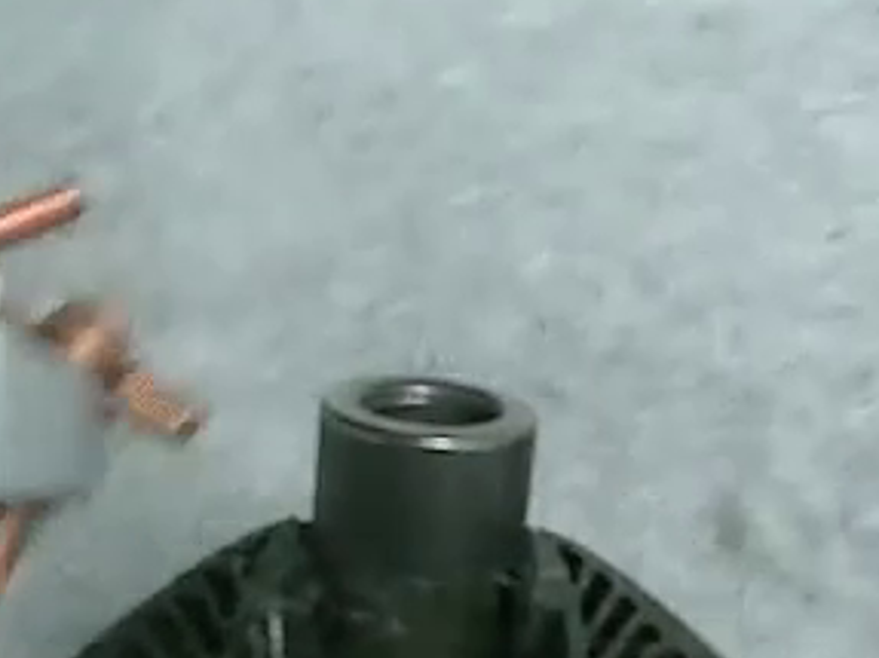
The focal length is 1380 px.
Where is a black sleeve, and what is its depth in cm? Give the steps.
Pixel: (421, 488)
Edges: (315, 594), (516, 615)
Size in pixels = sqrt((516 - 315)^2 + (615 - 594)^2) = 202 px
True size ≈ 1.7 cm
Distance = focal length * true size / size in pixels = 1380 * 1.7 / 202 = 11.6 cm
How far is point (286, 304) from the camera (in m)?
0.301
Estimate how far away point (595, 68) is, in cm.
37.5
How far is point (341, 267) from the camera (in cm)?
31.0
